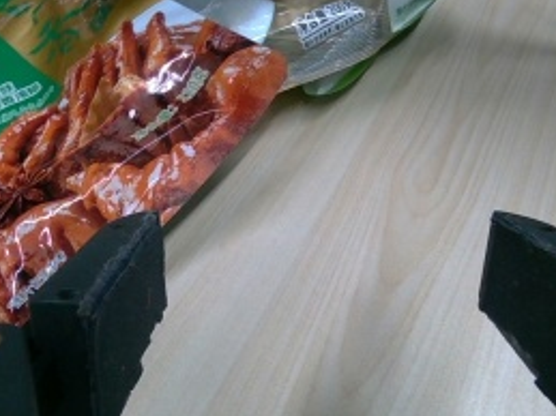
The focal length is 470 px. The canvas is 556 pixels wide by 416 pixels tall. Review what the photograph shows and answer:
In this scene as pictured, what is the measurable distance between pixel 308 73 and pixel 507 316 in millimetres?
153

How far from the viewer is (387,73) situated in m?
0.26

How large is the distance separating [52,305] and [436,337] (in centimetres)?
13.5

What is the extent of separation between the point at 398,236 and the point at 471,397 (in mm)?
65

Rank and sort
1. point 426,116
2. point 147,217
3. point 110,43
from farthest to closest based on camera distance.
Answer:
point 426,116, point 110,43, point 147,217

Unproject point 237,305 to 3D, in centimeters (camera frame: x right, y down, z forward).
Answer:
(-1.5, 3.6, 17.2)

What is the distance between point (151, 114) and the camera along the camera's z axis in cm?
18.8

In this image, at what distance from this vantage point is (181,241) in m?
0.19

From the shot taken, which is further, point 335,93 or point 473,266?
point 335,93

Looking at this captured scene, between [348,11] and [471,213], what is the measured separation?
0.11 m

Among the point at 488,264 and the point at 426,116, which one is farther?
the point at 426,116

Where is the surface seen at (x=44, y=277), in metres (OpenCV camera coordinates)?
(-0.084, 0.025, 0.167)

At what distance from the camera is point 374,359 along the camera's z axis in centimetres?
15.9

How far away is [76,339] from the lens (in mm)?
65

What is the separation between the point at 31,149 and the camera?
7.86 inches

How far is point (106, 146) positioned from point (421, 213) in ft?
0.44

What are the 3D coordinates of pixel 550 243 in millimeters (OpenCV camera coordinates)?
(48, 6, 81)

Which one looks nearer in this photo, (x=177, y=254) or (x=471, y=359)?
(x=471, y=359)

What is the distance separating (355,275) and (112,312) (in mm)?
120

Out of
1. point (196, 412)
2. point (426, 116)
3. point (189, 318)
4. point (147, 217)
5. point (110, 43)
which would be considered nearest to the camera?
point (147, 217)

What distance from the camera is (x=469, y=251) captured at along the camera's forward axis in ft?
0.60

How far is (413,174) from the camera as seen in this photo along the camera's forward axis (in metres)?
0.21

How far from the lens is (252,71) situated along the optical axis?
18.3cm
